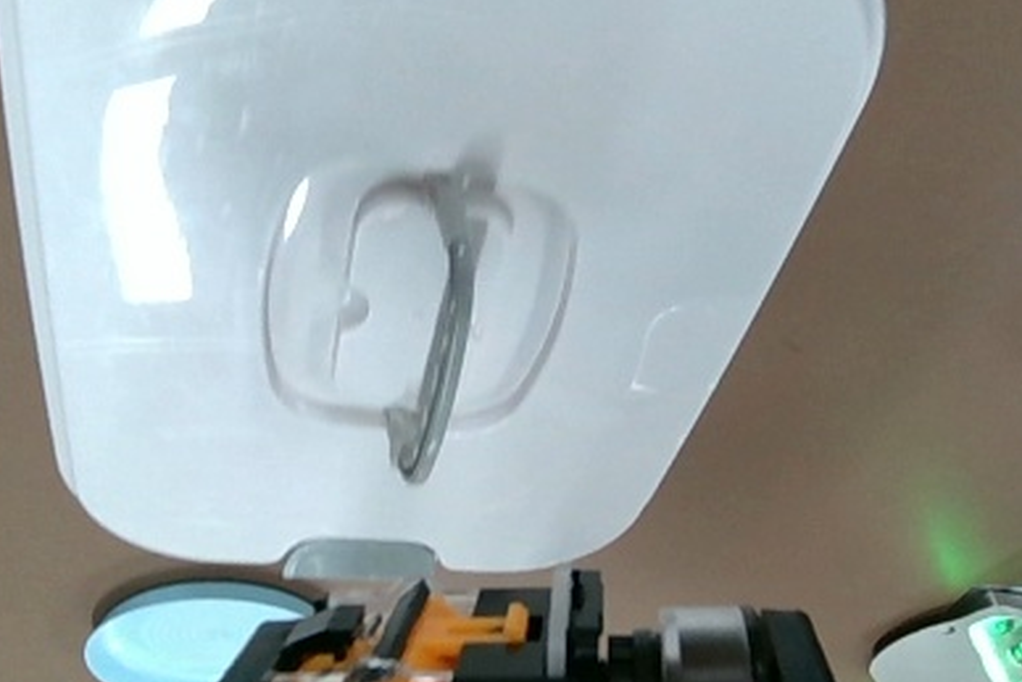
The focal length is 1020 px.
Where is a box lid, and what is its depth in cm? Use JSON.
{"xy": [409, 98], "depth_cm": 28.2}
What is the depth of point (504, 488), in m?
0.422
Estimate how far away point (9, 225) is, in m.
0.484
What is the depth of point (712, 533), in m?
0.772
